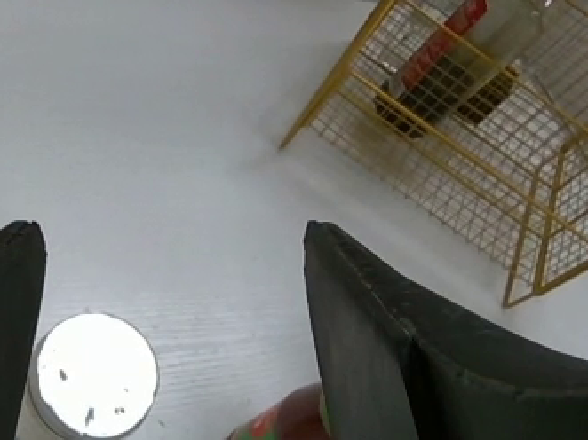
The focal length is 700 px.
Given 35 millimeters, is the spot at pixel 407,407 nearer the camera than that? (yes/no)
no
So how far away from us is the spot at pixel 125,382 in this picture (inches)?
12.0 inches
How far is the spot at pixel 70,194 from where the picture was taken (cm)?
50.6 centimeters
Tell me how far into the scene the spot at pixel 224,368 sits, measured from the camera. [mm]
497 millimeters
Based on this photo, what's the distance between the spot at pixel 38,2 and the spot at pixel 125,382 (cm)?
41.7 centimeters
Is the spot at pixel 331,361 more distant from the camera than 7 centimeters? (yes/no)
yes
